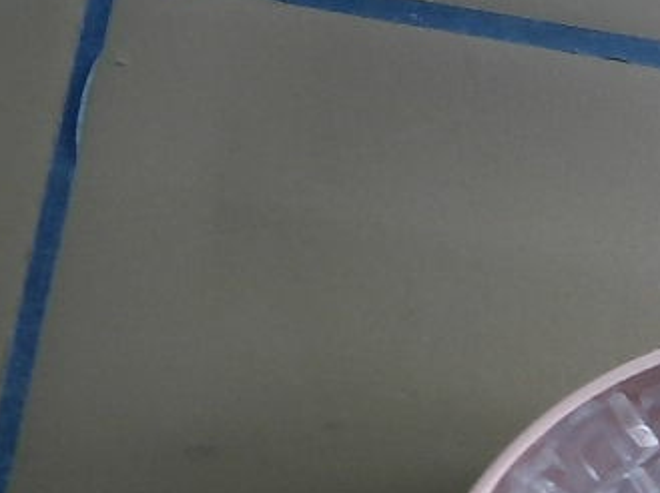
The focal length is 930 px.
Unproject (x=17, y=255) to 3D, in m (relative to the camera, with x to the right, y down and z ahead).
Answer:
(-0.114, 0.004, 0.358)

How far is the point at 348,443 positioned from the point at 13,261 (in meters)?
0.140

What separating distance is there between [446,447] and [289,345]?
0.068 m

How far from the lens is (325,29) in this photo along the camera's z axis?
0.349 metres

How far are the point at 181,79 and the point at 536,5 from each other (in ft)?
0.441

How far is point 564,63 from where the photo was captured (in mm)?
337

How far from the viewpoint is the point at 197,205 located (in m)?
0.351

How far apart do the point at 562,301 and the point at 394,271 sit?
0.063 meters

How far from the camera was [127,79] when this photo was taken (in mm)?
357

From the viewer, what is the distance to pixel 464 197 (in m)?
0.339

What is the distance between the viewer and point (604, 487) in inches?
10.55

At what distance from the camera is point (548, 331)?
0.332 m

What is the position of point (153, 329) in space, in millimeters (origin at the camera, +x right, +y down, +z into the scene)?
(-64, 31, 350)

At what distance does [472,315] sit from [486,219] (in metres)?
0.036

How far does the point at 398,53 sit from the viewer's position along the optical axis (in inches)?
13.60

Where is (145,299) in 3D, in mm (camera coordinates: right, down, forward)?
(-67, 20, 351)

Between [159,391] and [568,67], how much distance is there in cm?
19.2

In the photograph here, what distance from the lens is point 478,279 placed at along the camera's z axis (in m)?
0.336
